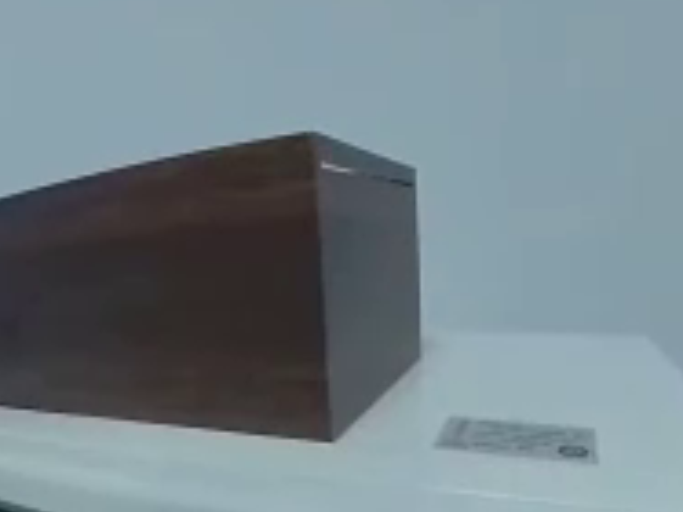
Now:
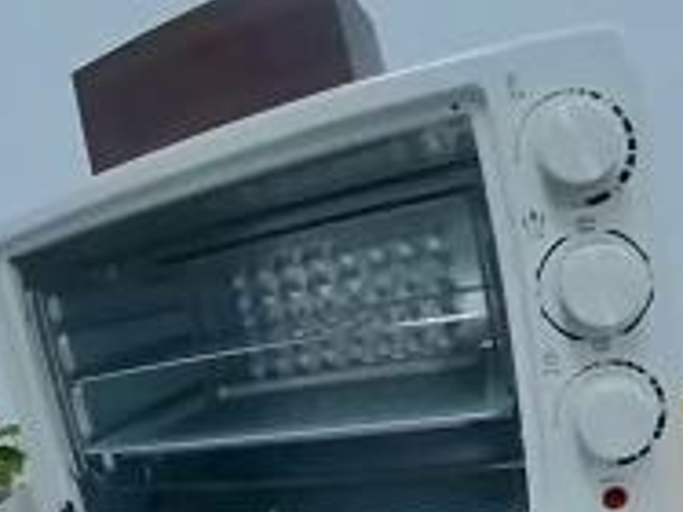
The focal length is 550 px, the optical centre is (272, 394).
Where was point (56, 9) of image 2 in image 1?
out of view
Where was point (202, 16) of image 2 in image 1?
[100, 187]
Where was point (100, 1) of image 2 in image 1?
out of view
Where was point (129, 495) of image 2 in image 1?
out of view
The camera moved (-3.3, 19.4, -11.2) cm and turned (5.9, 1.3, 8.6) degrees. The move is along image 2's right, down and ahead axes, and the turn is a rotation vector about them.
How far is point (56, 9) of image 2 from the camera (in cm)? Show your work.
In image 1: out of view, so can't triangulate
Depth: about 105.6 cm
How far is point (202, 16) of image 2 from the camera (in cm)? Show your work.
In image 1: (100, 187)
Lens distortion: too large to triangulate
Depth: about 30.9 cm
